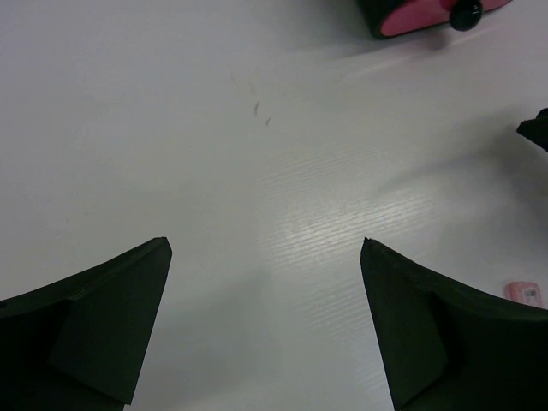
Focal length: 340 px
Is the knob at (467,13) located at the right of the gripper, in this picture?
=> yep
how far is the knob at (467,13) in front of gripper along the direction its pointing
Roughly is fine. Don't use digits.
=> twenty-seven centimetres
